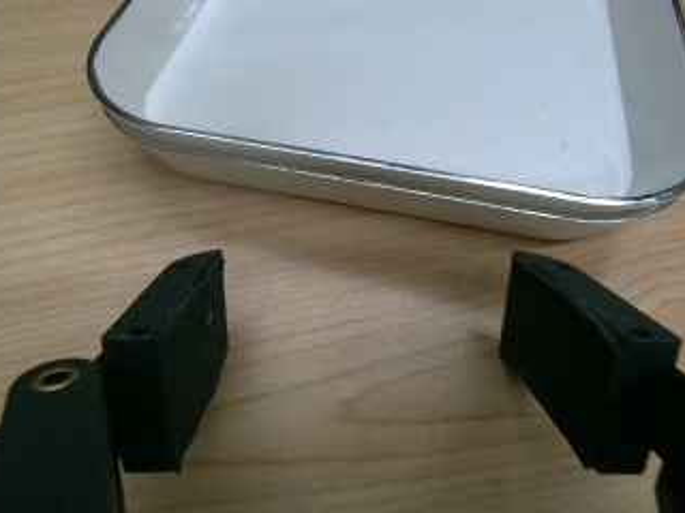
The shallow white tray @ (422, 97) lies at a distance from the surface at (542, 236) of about 2.3in.
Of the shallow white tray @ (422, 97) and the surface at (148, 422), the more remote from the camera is the shallow white tray @ (422, 97).
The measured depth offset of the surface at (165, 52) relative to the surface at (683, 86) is 0.8in.
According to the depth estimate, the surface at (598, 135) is 5.7in from the camera.
